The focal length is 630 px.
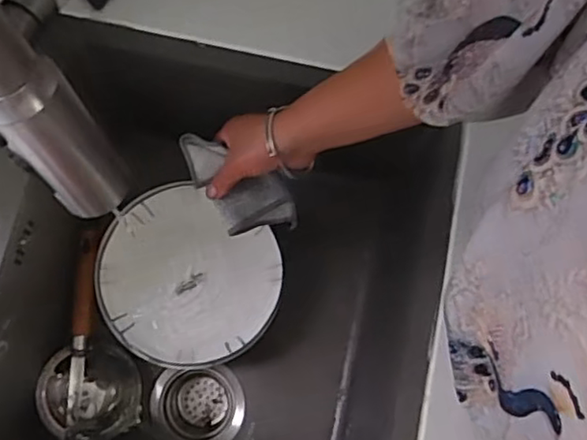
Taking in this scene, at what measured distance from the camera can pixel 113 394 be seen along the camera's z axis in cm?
68.4

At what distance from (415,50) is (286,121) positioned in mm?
140

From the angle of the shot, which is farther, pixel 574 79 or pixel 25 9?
pixel 25 9

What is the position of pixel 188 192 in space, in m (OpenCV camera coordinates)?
(-0.125, -0.032, 0.744)

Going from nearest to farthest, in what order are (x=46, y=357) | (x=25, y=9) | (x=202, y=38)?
(x=25, y=9)
(x=202, y=38)
(x=46, y=357)

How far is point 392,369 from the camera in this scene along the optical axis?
0.745 meters

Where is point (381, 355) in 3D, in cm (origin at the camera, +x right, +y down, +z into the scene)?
(10.3, 16.0, 75.0)

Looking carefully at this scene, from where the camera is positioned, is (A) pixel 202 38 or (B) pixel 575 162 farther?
(A) pixel 202 38

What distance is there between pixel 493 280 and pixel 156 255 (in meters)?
0.454

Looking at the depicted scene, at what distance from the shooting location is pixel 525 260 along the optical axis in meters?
0.327

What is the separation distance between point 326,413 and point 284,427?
51 mm

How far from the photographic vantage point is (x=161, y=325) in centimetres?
69.4

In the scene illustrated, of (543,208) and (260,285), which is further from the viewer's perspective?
(260,285)

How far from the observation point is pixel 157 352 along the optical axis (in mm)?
679

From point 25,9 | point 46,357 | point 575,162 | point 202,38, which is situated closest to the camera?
point 575,162

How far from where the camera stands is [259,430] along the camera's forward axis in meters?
0.715

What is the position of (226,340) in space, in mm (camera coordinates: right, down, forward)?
(-73, 132, 687)

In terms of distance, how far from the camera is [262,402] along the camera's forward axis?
2.385 ft

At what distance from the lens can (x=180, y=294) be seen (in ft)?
2.324

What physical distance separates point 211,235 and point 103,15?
0.277m

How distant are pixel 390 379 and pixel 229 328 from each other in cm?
20.2

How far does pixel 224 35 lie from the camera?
601mm

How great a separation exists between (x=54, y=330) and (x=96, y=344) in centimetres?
6.1
